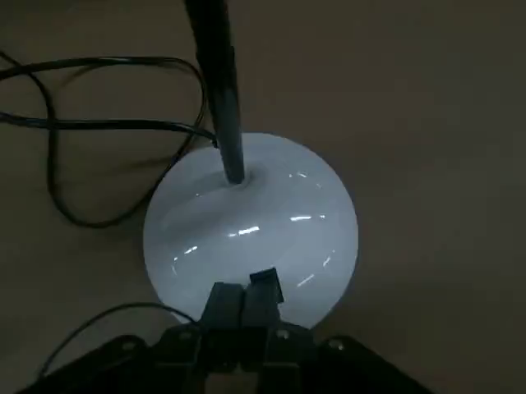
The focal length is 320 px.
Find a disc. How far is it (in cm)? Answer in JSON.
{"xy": [212, 231], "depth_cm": 20.1}
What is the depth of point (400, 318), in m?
0.20
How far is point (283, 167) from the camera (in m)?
0.21
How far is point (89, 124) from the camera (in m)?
0.18
